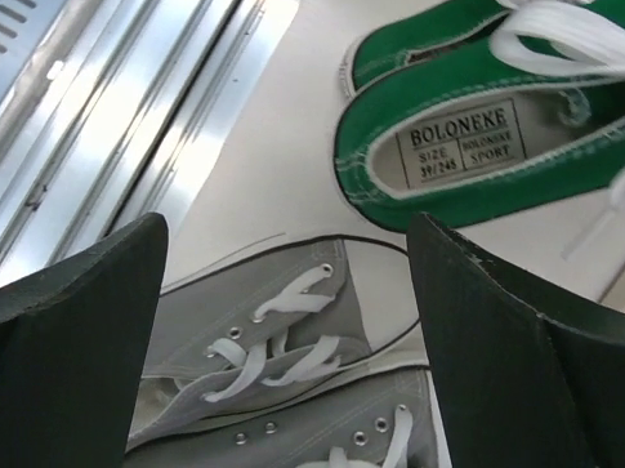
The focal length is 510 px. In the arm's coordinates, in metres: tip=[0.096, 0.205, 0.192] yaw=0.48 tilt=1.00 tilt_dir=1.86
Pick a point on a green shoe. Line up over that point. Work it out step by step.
Green shoe: at (465, 138)
Where the gripper would land: (205, 220)
Error right in the picture ≈ 0.071 m
Error up in the picture ≈ 0.032 m
Picture right, in the arm's axes = (cos(yaw), sin(yaw)) = (cos(0.48), sin(0.48)) = (0.887, 0.462)
Picture up, in the arm's axes = (-sin(yaw), cos(yaw)) = (-0.462, 0.887)
Move = error right * picture right + error up * picture up = 0.071 * (0.887, 0.462) + 0.032 * (-0.462, 0.887) = (0.048, 0.061) m
New position = tip + move = (0.096, 0.205) + (0.048, 0.061) = (0.144, 0.266) m
Length of the move = sqrt(0.048^2 + 0.061^2) = 0.078 m
Lined up before the move (within 0.02 m)? 0.078 >= 0.02, so no
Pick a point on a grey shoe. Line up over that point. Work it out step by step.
Grey shoe: at (276, 325)
Where the gripper would land: (205, 220)
Error right in the picture ≈ 0.033 m
Error up in the picture ≈ -0.056 m
Picture right, in the arm's axes = (cos(yaw), sin(yaw)) = (cos(0.48), sin(0.48)) = (0.887, 0.462)
Picture up, in the arm's axes = (-sin(yaw), cos(yaw)) = (-0.462, 0.887)
Move = error right * picture right + error up * picture up = 0.033 * (0.887, 0.462) + (-0.056) * (-0.462, 0.887) = (0.055, -0.034) m
New position = tip + move = (0.096, 0.205) + (0.055, -0.034) = (0.151, 0.171) m
Length of the move = sqrt(0.055^2 + (-0.034)^2) = 0.065 m
Lined up before the move (within 0.02 m)? 0.065 >= 0.02, so no
